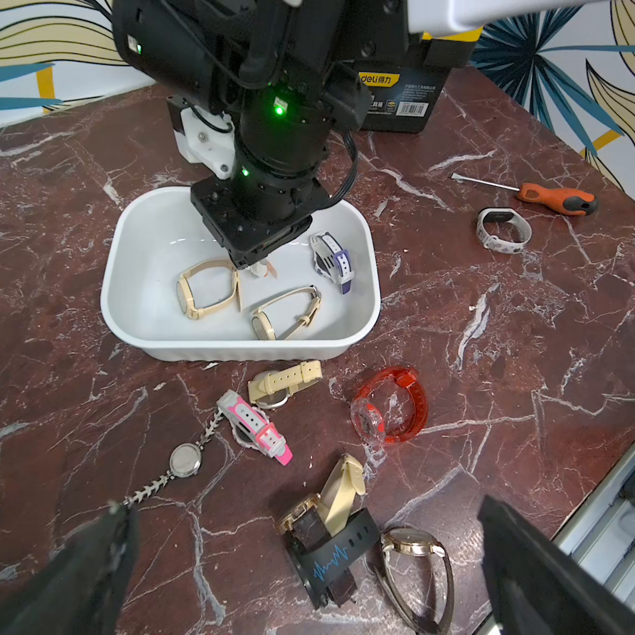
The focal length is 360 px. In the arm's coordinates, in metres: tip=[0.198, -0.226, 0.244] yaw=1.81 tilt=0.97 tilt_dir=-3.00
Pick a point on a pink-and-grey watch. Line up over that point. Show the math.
Pink-and-grey watch: pixel (257, 425)
Going straight down, the gripper lands at: (268, 520)
Error right in the image ≈ -0.014 m
Error up in the image ≈ 0.065 m
Image right, in the arm's axes = (cos(yaw), sin(yaw)) = (cos(1.81), sin(1.81)) = (-0.237, 0.972)
Image up, in the arm's axes = (-sin(yaw), cos(yaw)) = (-0.972, -0.237)
Move = error right * image right + error up * image up = -0.014 * (-0.237, 0.972) + 0.065 * (-0.972, -0.237) = (-0.060, -0.029) m
Target = tip + move = (0.198, -0.226) + (-0.060, -0.029) = (0.138, -0.255) m
Distance to move = sqrt((-0.060)^2 + (-0.029)^2) = 0.067 m
Lined up already (within 0.02 m)? 0.067 >= 0.02, so no
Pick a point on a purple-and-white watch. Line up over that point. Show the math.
Purple-and-white watch: pixel (330, 260)
Going straight down, the gripper lands at: (268, 520)
Error right in the image ≈ 0.055 m
Error up in the image ≈ 0.238 m
Image right, in the arm's axes = (cos(yaw), sin(yaw)) = (cos(1.81), sin(1.81)) = (-0.237, 0.972)
Image up, in the arm's axes = (-sin(yaw), cos(yaw)) = (-0.972, -0.237)
Move = error right * image right + error up * image up = 0.055 * (-0.237, 0.972) + 0.238 * (-0.972, -0.237) = (-0.244, -0.003) m
Target = tip + move = (0.198, -0.226) + (-0.244, -0.003) = (-0.046, -0.229) m
Distance to move = sqrt((-0.244)^2 + (-0.003)^2) = 0.244 m
Lined up already (within 0.02 m)? 0.244 >= 0.02, so no
